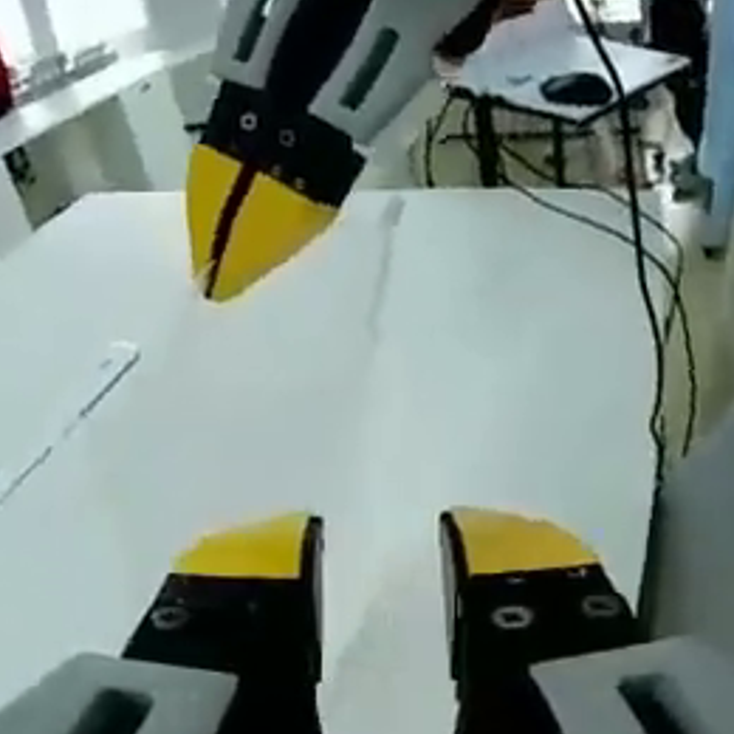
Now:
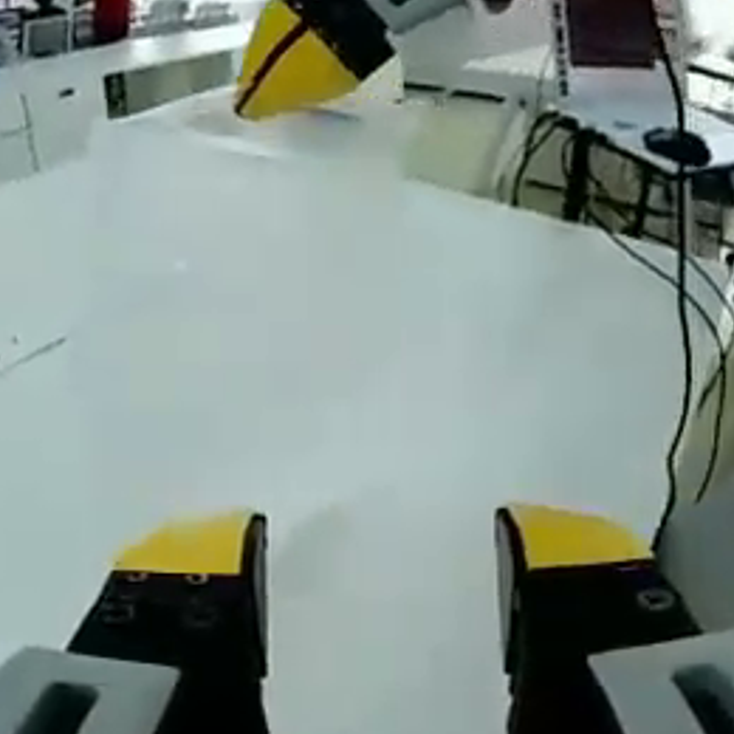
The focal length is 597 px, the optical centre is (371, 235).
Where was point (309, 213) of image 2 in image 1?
hidden
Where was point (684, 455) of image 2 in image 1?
[667, 407]
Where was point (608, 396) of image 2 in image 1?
[573, 368]
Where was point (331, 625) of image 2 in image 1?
[374, 676]
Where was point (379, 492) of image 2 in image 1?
[379, 534]
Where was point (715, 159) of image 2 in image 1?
[619, 91]
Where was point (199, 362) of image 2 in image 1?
[172, 449]
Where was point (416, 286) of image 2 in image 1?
[356, 305]
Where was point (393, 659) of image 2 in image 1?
[441, 691]
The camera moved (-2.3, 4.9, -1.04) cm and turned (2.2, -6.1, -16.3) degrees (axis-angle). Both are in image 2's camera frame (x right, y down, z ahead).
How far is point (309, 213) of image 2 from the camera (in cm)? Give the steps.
In image 1: hidden, so can't triangulate
Depth by eye ≈ 88.9 cm
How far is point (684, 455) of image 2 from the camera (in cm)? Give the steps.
In image 1: (667, 407)
Lens distortion: too large to triangulate
Depth by eye ≈ 42.7 cm
